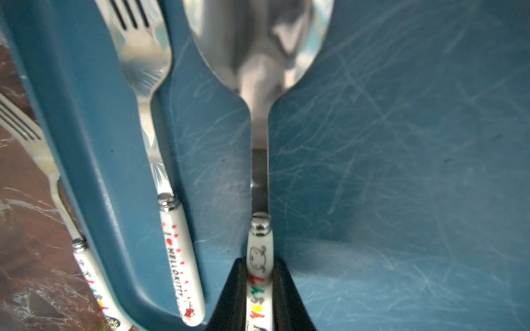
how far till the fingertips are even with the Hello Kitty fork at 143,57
1.1cm
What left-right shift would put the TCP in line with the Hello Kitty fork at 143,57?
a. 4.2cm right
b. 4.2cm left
b
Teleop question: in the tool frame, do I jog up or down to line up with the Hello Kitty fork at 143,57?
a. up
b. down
a
